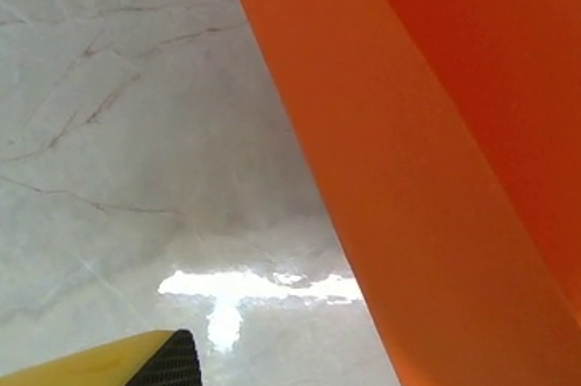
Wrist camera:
Q1. Is the target, the orange paper plane @ (x=521, y=59), left or right of where the fingers are?
A1. right

Q2. Suppose you drive the end effector forward by 3 cm. Would you still come up short of the orange paper plane @ (x=521, y=59)?
A2. yes

Q3. For pointing straight at the orange paper plane @ (x=521, y=59), is the needed shift up or down in the camera frame?
A3. up

